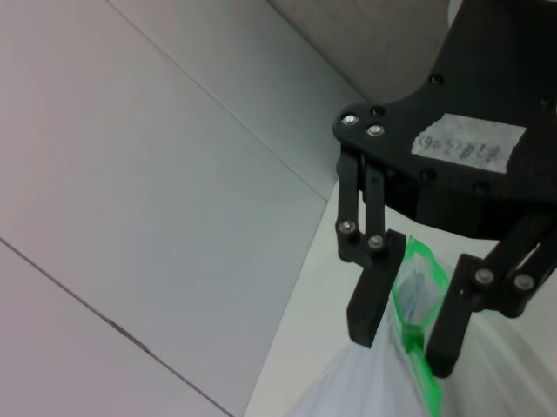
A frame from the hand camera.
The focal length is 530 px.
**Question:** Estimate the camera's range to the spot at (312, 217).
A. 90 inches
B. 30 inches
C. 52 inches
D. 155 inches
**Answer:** B

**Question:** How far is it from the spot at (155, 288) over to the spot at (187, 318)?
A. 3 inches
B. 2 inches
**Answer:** B

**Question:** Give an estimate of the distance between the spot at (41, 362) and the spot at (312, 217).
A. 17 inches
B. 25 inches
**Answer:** A

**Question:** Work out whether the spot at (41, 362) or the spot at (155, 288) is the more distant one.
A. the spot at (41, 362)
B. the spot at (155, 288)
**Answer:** B

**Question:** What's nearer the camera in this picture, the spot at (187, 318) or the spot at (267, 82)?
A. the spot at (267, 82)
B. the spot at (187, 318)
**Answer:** B

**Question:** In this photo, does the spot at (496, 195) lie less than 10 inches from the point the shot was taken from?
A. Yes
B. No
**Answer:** A

